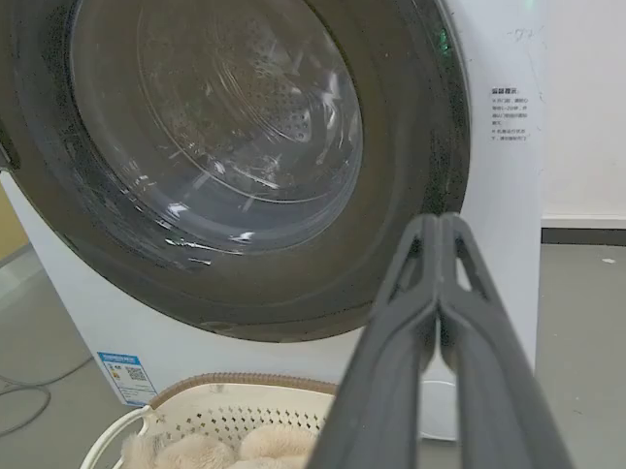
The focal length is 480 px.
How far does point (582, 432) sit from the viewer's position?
0.598 metres

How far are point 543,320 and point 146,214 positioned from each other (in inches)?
25.12

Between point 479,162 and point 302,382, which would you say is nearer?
point 479,162

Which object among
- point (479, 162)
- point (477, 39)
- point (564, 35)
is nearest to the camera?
point (477, 39)

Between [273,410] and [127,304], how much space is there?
0.739ft

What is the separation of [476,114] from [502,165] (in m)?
0.051

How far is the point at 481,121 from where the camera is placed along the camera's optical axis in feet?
1.225

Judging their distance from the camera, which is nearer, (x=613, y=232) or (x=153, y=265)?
(x=153, y=265)

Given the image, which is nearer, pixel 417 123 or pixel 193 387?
pixel 417 123

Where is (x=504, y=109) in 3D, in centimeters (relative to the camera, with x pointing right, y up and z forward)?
(15.2, 10.1, 36.1)

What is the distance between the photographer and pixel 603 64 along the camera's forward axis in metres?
0.725

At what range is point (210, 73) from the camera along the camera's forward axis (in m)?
0.501

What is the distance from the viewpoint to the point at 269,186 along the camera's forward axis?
21.21 inches

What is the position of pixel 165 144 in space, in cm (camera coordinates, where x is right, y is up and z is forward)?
(-15.7, 9.9, 56.5)

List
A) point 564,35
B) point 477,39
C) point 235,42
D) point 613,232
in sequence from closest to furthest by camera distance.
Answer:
1. point 477,39
2. point 235,42
3. point 564,35
4. point 613,232

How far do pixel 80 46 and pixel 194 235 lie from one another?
0.213 meters

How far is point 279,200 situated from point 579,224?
0.679m

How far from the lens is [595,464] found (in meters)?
0.558

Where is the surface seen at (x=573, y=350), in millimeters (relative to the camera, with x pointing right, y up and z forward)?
(414, -192, 714)

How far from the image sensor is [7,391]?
3.170 feet

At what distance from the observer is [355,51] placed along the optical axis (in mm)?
365

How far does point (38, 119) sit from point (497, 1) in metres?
0.454

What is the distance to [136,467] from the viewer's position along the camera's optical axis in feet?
1.901
